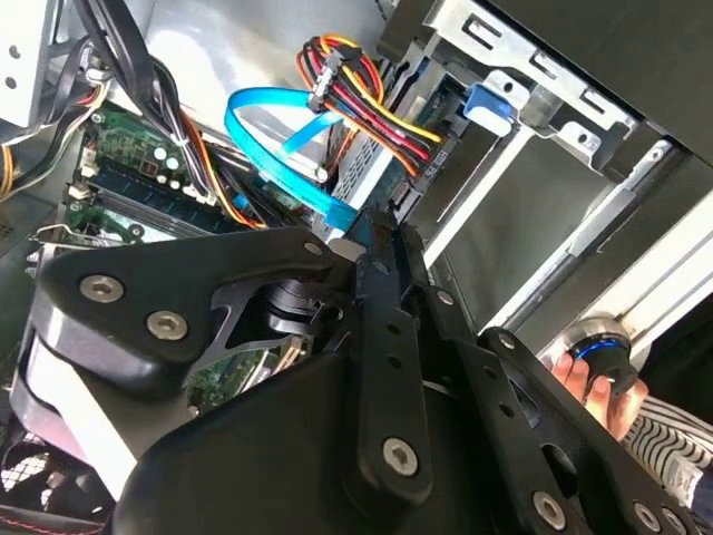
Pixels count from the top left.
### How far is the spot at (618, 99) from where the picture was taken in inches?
5.6

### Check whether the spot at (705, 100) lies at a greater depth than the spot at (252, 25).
no

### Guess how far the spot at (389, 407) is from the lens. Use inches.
2.8

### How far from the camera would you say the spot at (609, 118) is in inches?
5.7

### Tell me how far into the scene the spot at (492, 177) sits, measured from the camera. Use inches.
6.8

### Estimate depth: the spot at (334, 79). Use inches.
6.1

